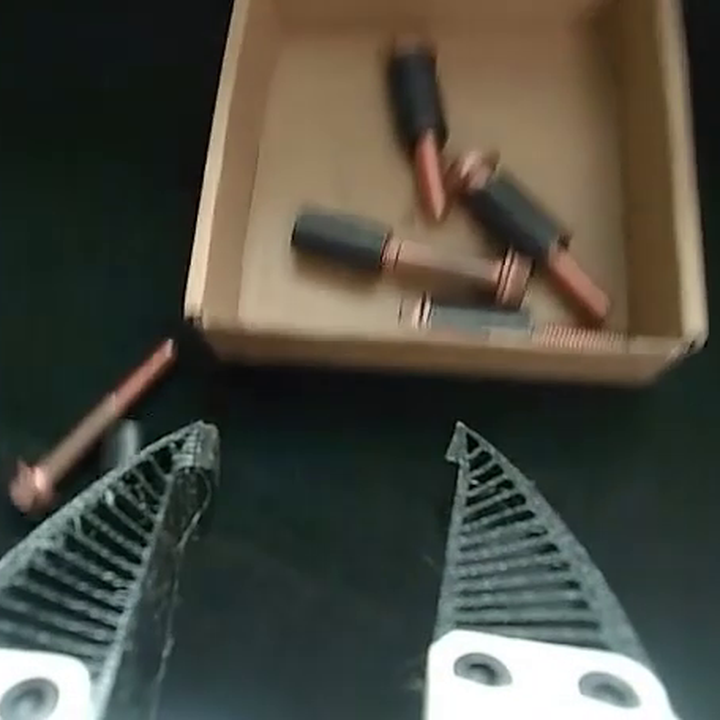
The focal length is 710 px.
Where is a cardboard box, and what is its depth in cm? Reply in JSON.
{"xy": [561, 52], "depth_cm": 29.2}
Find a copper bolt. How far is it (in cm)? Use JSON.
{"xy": [30, 490], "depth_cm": 24.1}
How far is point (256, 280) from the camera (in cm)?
27.4
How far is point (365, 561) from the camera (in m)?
0.232
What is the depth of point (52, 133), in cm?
31.7
